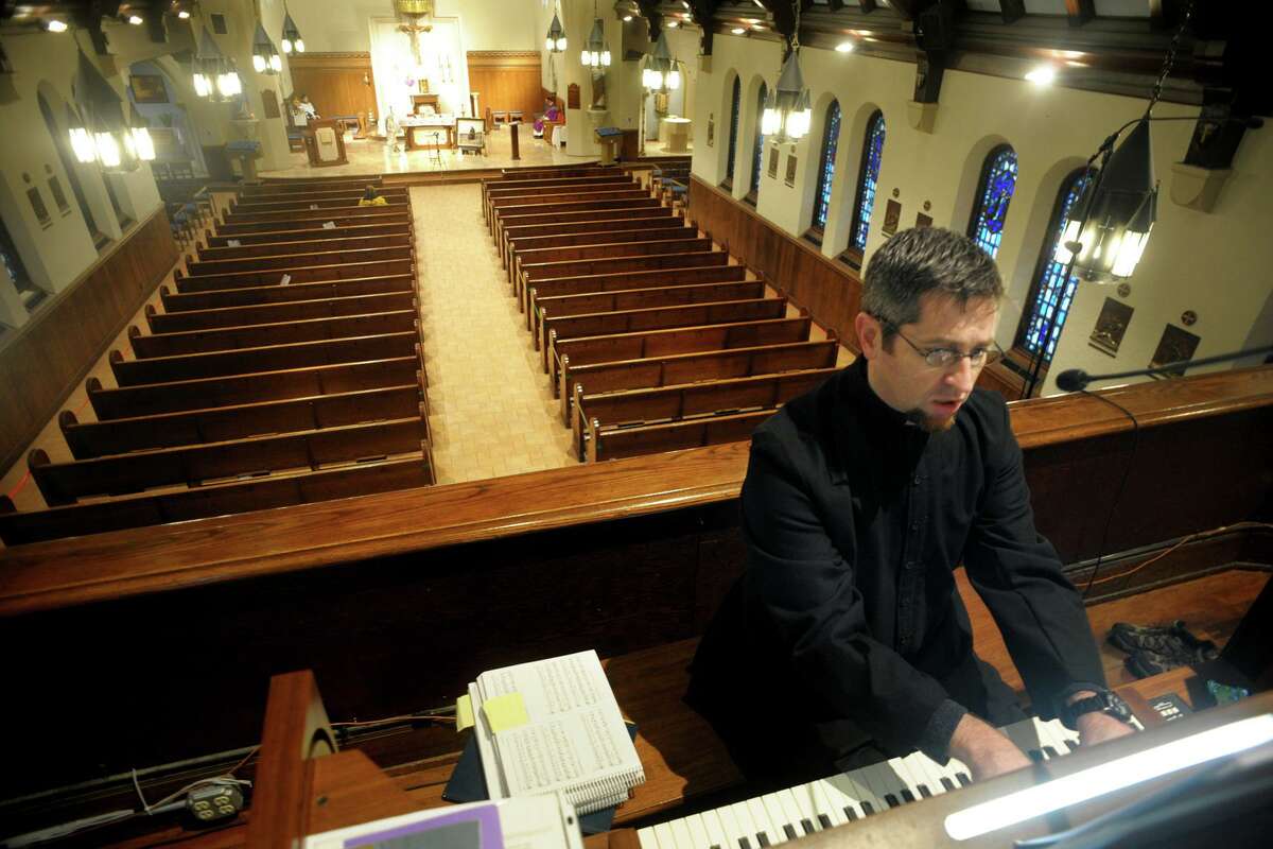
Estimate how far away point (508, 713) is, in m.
1.544
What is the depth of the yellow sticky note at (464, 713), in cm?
157.8
